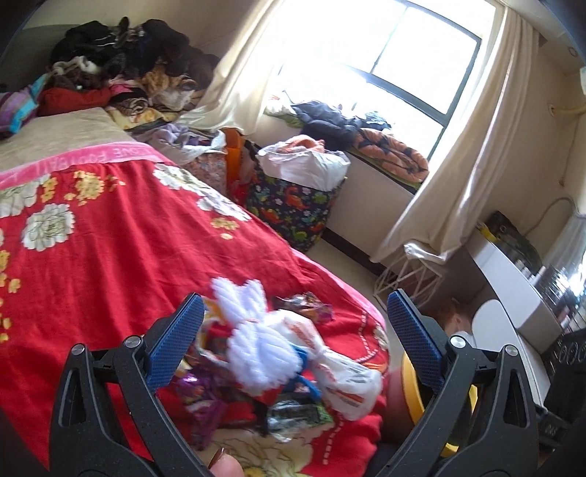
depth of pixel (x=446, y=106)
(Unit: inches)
59.2 in.

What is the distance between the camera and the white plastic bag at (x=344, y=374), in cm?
18.6 cm.

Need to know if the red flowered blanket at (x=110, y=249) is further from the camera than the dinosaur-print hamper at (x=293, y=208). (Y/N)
N.

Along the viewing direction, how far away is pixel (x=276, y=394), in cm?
15.9 cm.

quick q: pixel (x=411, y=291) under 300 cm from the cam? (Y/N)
Y.

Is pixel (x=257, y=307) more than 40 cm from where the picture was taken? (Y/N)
N.

